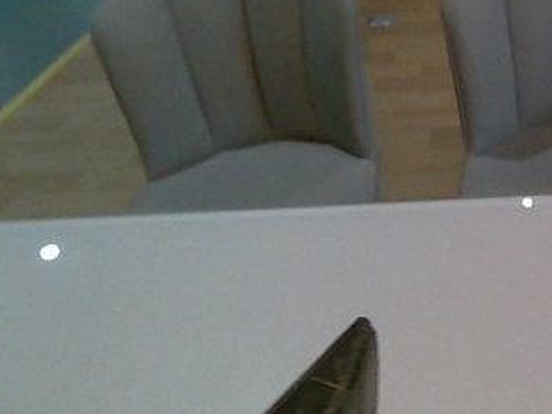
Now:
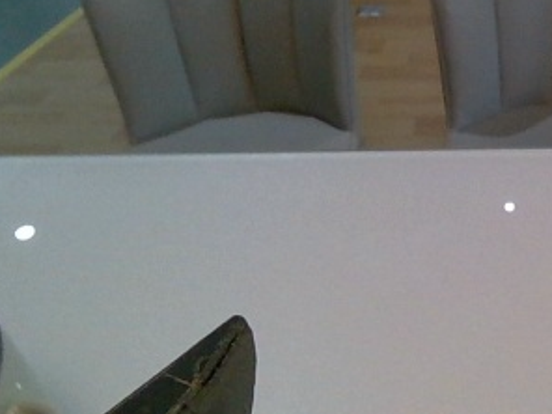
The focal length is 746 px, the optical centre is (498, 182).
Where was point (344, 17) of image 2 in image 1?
[356, 46]
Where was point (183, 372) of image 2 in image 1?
on the gripper
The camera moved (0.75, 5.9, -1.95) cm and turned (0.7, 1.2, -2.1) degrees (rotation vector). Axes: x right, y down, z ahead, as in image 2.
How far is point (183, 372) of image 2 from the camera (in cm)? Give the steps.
Match in image 1: it moves with the camera, so can't triangulate
Depth ≈ 8.6 cm
